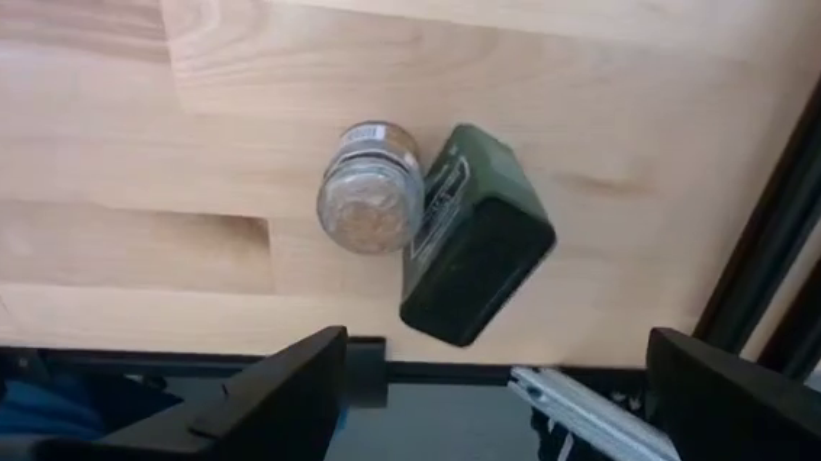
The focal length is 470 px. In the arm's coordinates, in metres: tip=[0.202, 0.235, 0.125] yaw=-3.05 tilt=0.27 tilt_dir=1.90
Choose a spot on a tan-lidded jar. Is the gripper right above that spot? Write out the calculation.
Tan-lidded jar: at (372, 193)
Spot straight below the gripper: (476, 229)
Gap right in the picture ~ -0.035 m
Gap up in the picture ~ 0.002 m
Picture right, in the arm's axes = (cos(yaw), sin(yaw)) = (cos(-3.05), sin(-3.05)) = (-0.996, -0.091)
Picture up, in the arm's axes = (-sin(yaw), cos(yaw)) = (0.091, -0.996)
Move = gap right * picture right + gap up * picture up = -0.035 * (-0.996, -0.091) + 0.002 * (0.091, -0.996) = (0.035, 0.001) m
Target = tip + move = (0.202, 0.235) + (0.035, 0.001) = (0.237, 0.236) m
Length of the move = sqrt(0.035**2 + 0.001**2) = 0.035 m
Lined up (within 0.02 m)? 0.035 >= 0.02, so no
